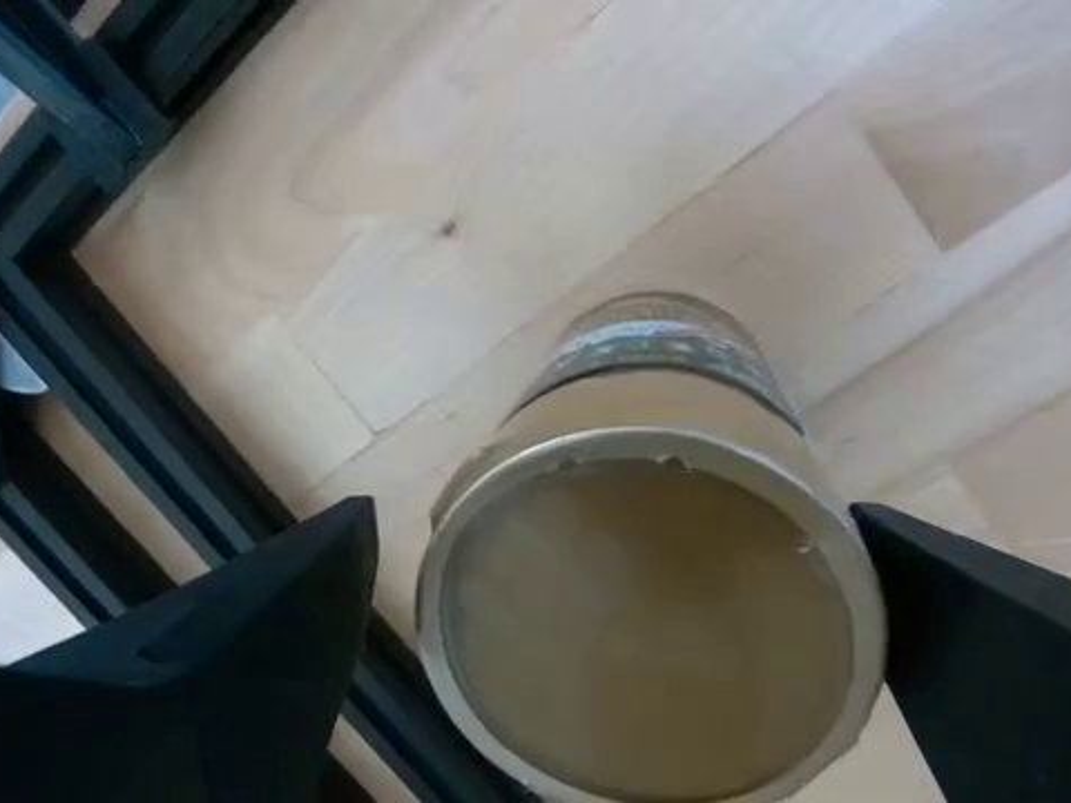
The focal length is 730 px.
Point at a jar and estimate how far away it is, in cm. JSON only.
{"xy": [652, 585], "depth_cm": 8.8}
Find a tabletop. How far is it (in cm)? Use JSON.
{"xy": [474, 204], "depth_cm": 18.6}
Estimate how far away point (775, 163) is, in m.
0.171
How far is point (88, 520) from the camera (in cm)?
23.1
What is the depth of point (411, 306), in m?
0.198
